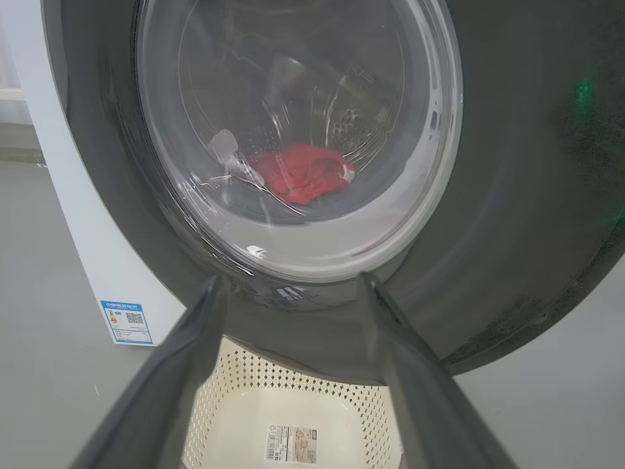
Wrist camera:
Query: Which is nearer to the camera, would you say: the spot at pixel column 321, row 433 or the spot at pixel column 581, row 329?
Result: the spot at pixel column 321, row 433
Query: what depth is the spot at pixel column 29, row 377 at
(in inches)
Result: 18.4 in
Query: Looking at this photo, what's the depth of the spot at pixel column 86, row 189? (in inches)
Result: 15.4 in
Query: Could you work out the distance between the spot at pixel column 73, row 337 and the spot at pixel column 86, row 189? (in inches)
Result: 12.5 in
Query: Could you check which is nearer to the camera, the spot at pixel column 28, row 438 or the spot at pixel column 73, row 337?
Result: the spot at pixel column 28, row 438
